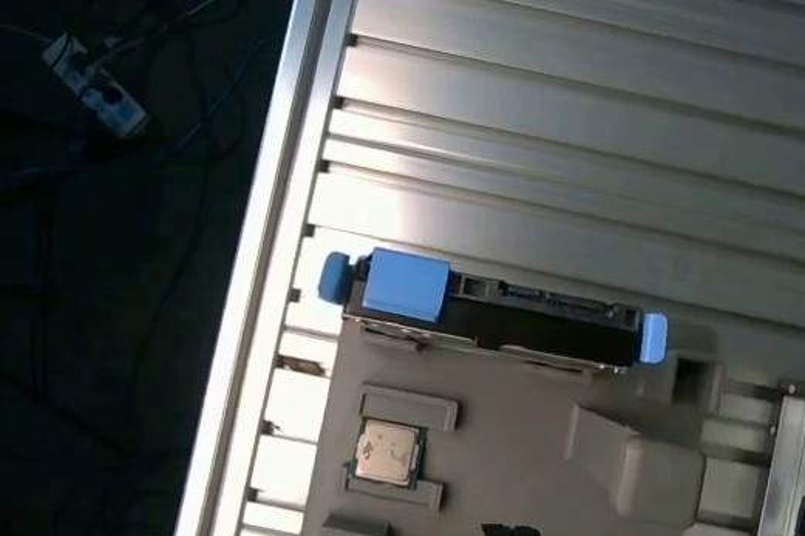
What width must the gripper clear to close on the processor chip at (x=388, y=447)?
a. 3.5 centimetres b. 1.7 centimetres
a
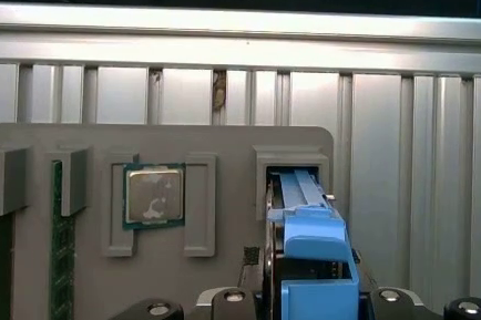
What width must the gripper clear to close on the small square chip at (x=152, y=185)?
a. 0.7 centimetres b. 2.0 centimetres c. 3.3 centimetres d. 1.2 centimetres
c
